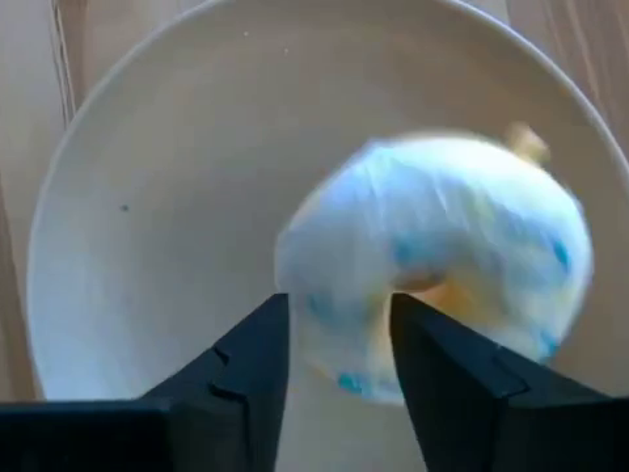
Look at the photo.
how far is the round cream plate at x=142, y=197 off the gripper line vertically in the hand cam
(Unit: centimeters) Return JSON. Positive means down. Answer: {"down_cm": -1.5}
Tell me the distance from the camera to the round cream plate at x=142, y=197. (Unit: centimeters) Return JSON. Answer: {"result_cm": 15.7}
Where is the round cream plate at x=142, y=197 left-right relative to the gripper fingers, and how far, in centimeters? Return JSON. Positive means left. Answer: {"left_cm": 7.1}
